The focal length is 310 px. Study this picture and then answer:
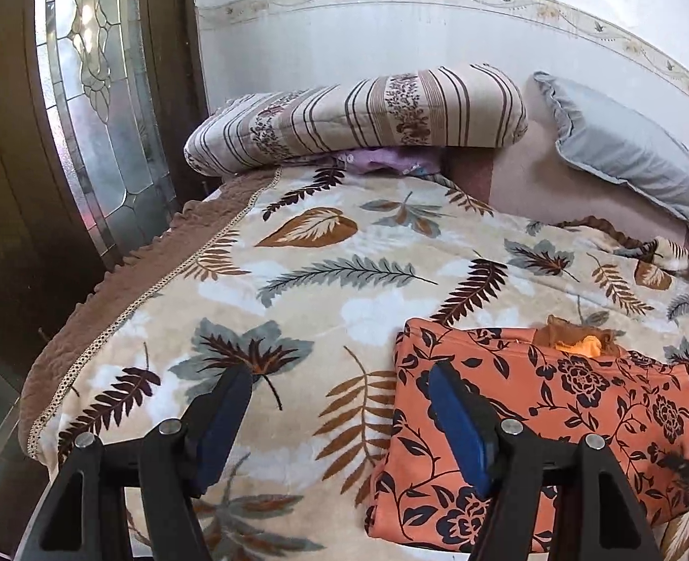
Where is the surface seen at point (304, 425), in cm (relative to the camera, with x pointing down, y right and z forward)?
(14.0, -3.8, 27.6)

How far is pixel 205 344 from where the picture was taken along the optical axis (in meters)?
0.344

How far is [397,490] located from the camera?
20.4cm

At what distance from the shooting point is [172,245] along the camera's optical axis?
20.03 inches

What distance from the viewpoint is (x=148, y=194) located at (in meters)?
0.834

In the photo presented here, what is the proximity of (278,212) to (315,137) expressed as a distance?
0.543 ft

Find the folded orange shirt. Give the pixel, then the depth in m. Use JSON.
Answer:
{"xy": [568, 417], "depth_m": 0.243}

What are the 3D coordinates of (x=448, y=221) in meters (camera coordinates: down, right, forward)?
(-0.111, 0.195, 0.550)

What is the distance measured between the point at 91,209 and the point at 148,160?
0.256 m

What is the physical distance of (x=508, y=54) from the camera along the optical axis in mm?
616

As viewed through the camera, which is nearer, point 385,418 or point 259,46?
point 385,418

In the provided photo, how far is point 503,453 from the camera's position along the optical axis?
6.6 cm

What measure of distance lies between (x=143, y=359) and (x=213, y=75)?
1.045m

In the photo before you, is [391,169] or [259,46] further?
[259,46]

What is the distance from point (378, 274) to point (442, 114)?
30.5 centimetres

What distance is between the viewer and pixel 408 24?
663 millimetres

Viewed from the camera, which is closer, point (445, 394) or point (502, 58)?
point (445, 394)

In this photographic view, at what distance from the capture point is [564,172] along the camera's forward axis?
1.756 feet
